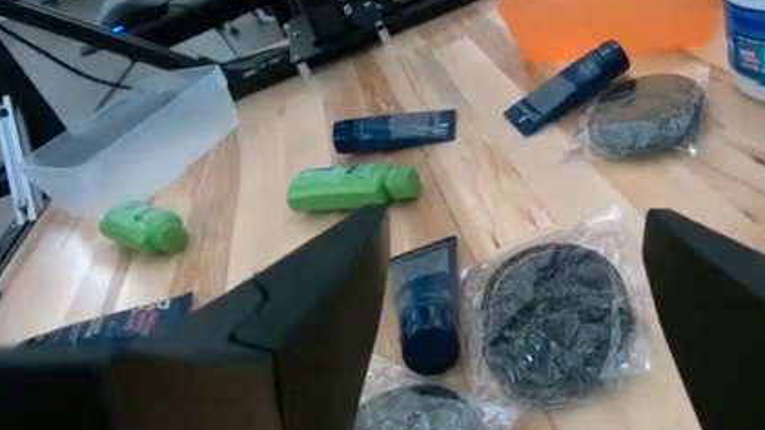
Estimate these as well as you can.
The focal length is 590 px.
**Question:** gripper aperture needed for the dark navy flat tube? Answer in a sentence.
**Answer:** The real-world width of the dark navy flat tube is close to 0.033 m.

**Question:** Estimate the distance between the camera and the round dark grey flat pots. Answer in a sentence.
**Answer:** The round dark grey flat pots is at a depth of 0.294 m.

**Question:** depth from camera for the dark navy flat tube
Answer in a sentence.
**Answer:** The distance between the lens and the dark navy flat tube is 0.303 m.

